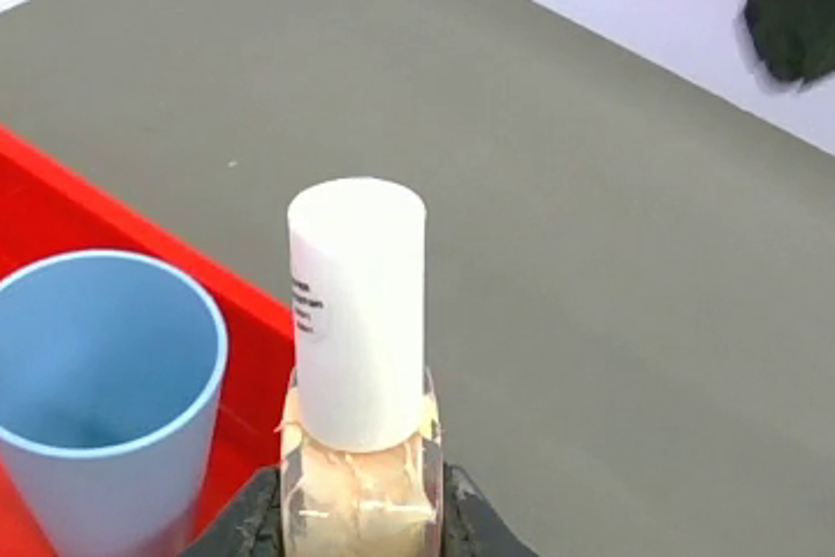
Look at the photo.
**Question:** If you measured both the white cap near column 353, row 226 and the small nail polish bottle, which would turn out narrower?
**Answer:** The white cap

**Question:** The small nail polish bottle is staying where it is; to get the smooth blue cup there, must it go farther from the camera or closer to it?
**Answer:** Closer

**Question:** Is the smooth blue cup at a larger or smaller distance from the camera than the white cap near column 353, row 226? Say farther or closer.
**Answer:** Farther

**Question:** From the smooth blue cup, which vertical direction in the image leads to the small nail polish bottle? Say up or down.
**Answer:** Down

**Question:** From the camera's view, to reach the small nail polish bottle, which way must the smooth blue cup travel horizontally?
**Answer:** Right

